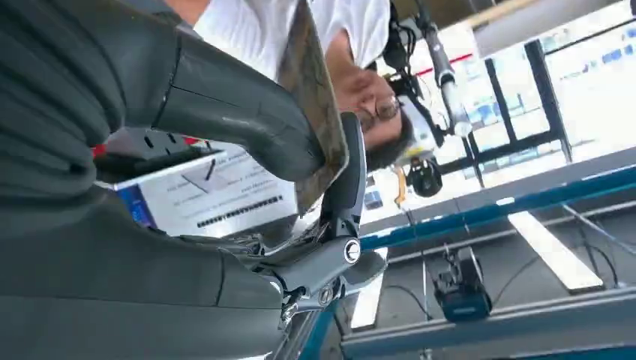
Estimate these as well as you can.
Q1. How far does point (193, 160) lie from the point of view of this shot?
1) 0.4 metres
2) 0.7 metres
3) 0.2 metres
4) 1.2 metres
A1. 4)

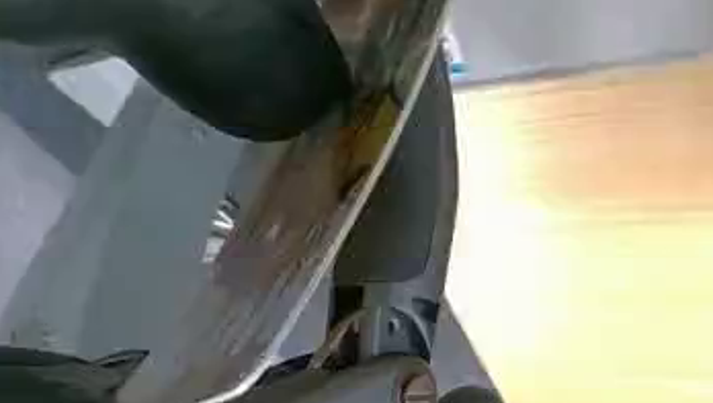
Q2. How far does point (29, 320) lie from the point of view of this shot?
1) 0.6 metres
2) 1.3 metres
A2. 2)

